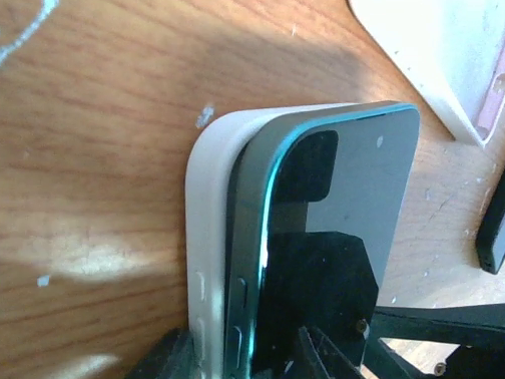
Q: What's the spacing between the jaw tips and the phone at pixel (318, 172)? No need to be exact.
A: 5 centimeters
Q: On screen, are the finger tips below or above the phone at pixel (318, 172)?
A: below
